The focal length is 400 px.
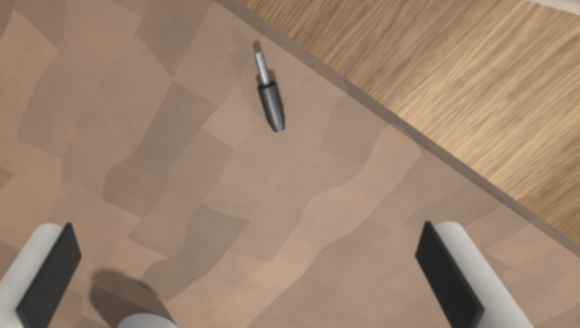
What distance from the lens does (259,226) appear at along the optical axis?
0.265m

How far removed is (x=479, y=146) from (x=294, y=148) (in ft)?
3.730

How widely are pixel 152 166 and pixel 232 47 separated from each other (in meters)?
0.088

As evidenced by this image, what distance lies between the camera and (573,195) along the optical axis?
134.7 centimetres

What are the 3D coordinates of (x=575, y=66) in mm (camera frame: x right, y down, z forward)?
(722, -249, 1134)

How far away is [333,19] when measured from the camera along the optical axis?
3.367 feet

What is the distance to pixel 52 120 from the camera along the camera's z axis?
0.712ft

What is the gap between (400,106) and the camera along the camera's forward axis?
1.157 m

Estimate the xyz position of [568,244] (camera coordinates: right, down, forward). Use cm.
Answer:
(18.5, 5.5, 29.3)

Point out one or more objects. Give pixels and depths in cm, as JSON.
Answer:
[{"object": "plug", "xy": [270, 97], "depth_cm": 20.9}]

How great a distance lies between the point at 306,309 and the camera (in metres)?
0.308

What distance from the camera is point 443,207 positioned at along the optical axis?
26.5cm

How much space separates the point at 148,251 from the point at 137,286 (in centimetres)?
3.8

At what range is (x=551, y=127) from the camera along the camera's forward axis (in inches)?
48.09
